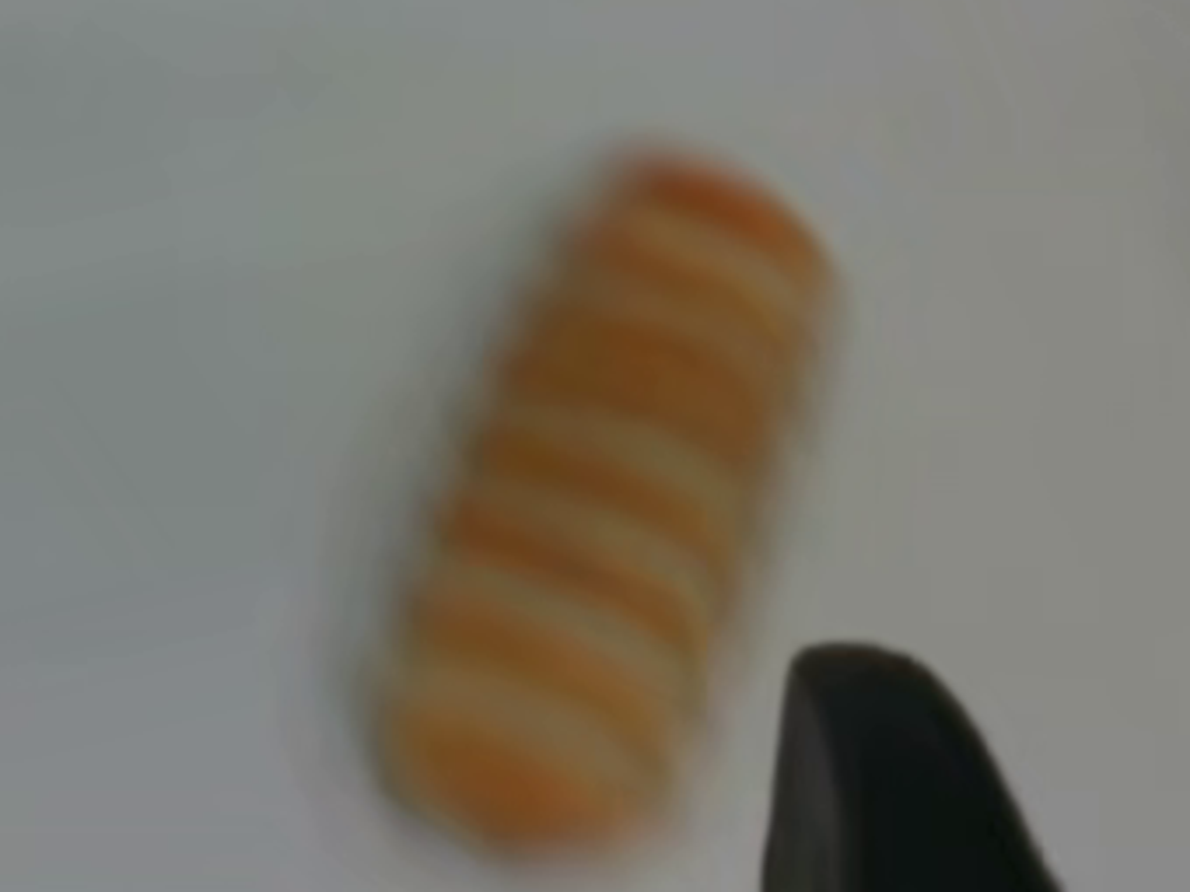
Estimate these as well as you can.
### How long is the bread, measured along its longest visible side (millimeters)? Roughly is fine.
~147 mm

### Give me the width of the bread, please. Answer in millimeters. Roughly is fine.
~62 mm

